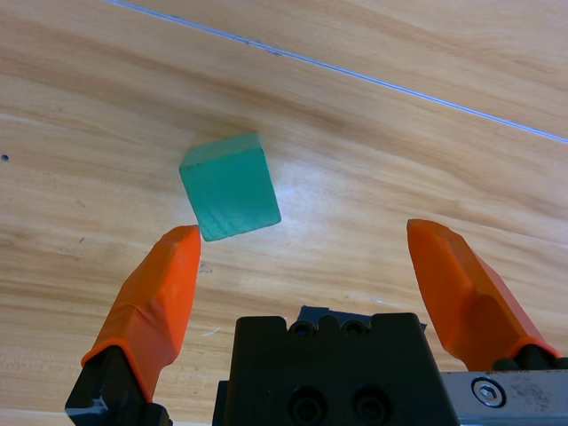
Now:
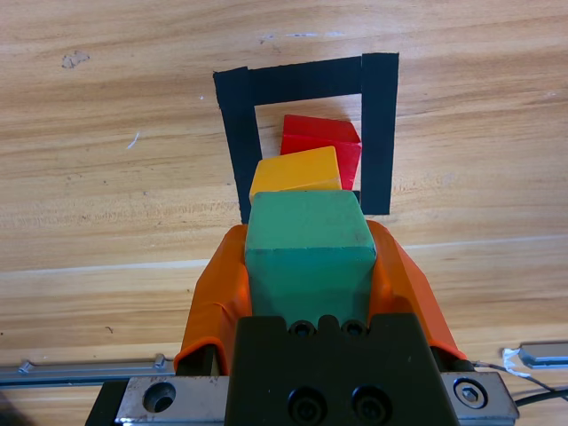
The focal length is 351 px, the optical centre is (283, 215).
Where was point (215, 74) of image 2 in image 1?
[303, 306]
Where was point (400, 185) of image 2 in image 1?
hidden
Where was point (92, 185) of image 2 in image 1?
hidden
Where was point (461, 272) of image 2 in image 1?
out of view
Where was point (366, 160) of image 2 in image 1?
hidden
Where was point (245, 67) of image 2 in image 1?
[327, 308]
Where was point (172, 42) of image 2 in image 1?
[284, 280]
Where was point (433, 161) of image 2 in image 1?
hidden
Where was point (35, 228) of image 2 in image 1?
[63, 375]
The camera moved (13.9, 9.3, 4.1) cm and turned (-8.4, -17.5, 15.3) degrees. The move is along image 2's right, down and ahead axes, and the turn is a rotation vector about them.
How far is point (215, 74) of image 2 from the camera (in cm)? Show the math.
Same point in image 1: (303, 306)
Lens distortion: small
Corrected for the turn = (303, 306) rotated by (8.4, 17.5, -15.3) degrees = (431, 234)
Parallax in x = 431 - 215 = 216 px
Pixels from centre = 431 - 283 = 148 px
Depth = (focal length * move right - pixels from centre * move ahead) / parallax = (351 * 13.9 - 148 * 4.1) / 216 = (4878.9 - 606.8) / 216 = 4272.1 / 216 = 19.8 cm
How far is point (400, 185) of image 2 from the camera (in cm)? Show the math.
Same point in image 1: hidden, so can't triangulate
Depth by eye ~ 22.8 cm
